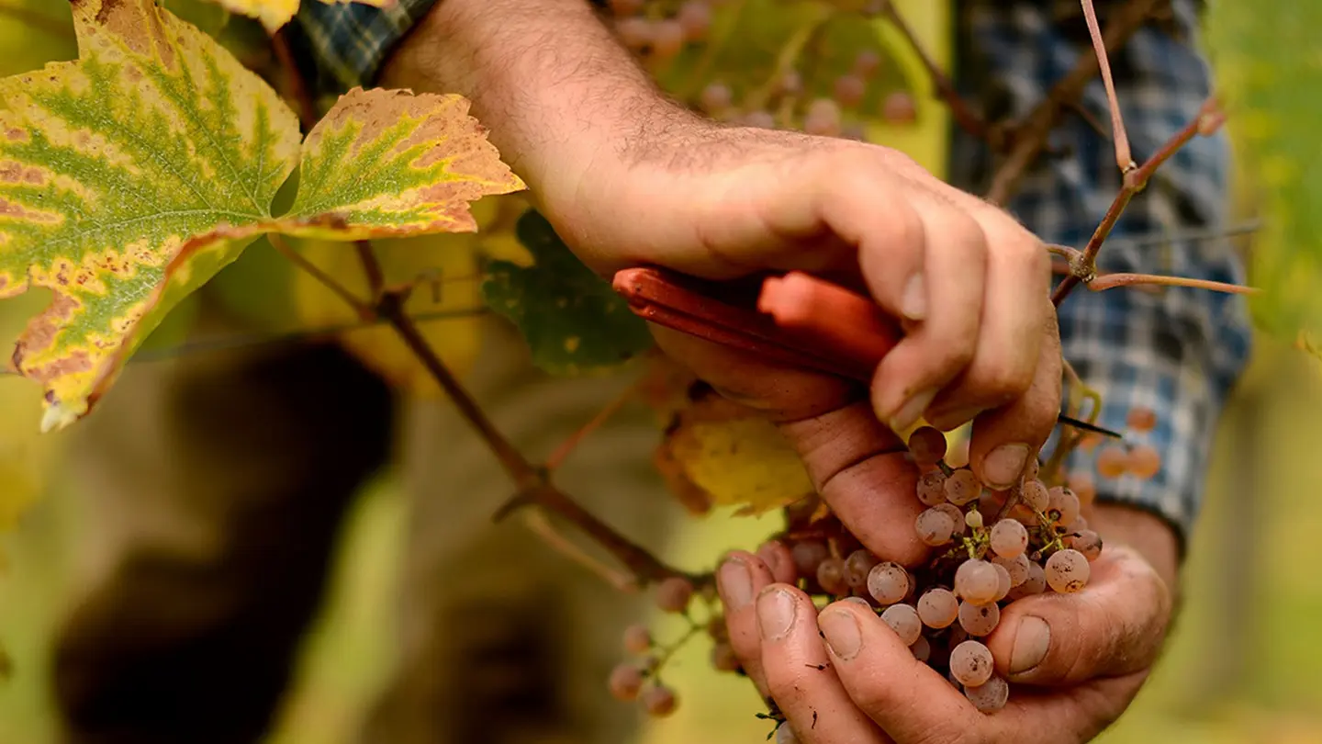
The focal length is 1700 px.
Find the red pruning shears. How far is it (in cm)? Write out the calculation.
Location: (777, 320)
Endpoints: (613, 279), (1117, 434)
Size in pixels = sqrt((1117 - 613)**2 + (434 - 279)**2) = 527 px
True size ~ 14.5 cm
Depth = focal length * true size / size in pixels = 1700 * 14.5 / 527 = 46.8 cm
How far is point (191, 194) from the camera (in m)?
0.51
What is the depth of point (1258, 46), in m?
0.43
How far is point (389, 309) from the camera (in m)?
0.59
